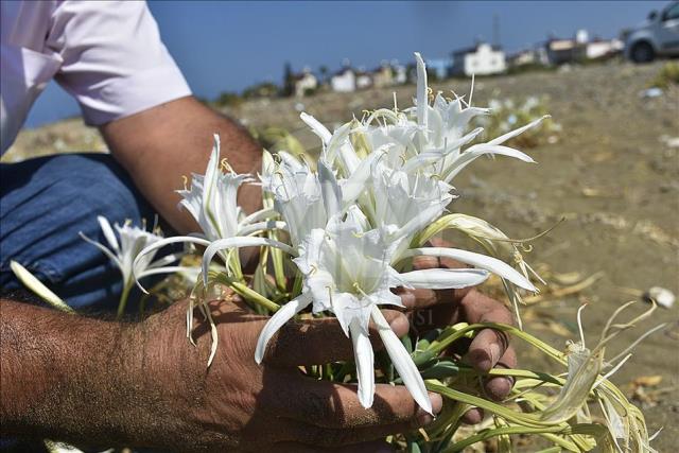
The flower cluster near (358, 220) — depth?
71.8 centimetres
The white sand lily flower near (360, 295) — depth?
70.6 centimetres
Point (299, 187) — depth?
73.0 centimetres
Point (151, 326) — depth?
83.4 centimetres
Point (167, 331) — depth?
82.0 centimetres
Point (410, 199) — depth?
71.8 centimetres
